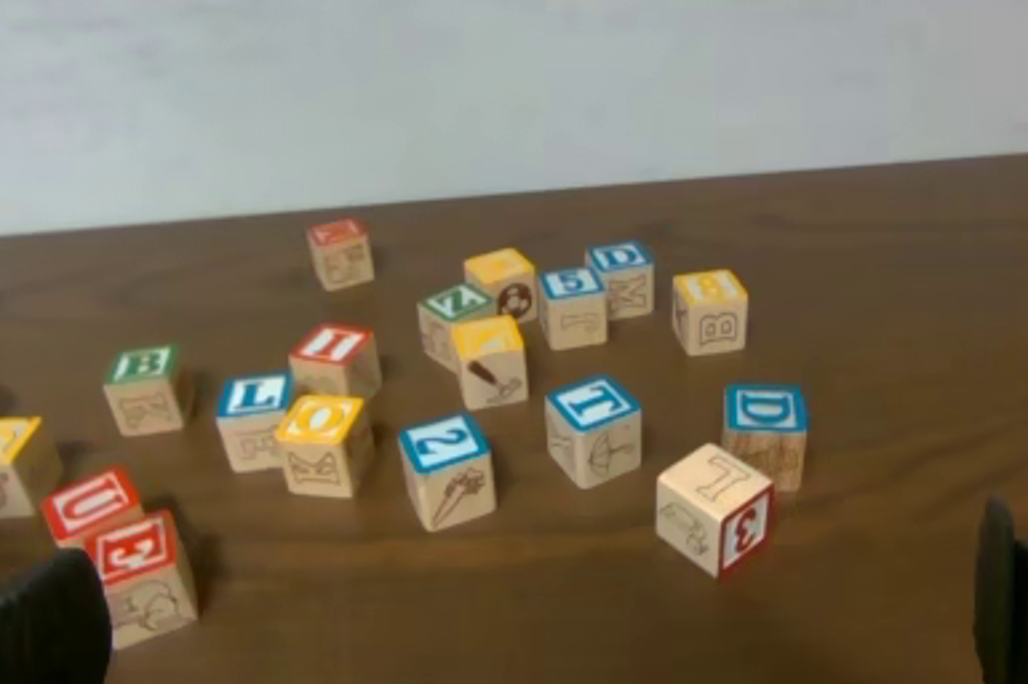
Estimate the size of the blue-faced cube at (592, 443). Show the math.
Actual size ≈ 4.4 cm
Opposite edges: (592, 378), (592, 484)
Size in the image = 484 - 378 = 106 px
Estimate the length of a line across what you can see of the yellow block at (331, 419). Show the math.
Actual size ≈ 2.9 cm
Opposite edges: (287, 419), (356, 419)
Size in the image = 356 - 287 = 69 px
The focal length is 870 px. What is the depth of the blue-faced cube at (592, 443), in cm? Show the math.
Depth = focal length * actual size / size in the image = 870 * 4.4 / 106 = 36.1 cm
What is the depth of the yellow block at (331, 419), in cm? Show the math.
Depth = focal length * actual size / size in the image = 870 * 2.9 / 69 = 36.6 cm
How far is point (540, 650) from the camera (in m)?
0.288
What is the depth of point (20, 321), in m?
0.505
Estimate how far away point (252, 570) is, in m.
0.328
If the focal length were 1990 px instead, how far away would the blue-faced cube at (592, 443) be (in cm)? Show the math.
Depth = focal length * actual size / size in the image = 1990 * 4.4 / 106 = 82.6 cm
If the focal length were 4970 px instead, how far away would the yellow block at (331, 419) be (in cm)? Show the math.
Depth = focal length * actual size / size in the image = 4970 * 2.9 / 69 = 208.9 cm
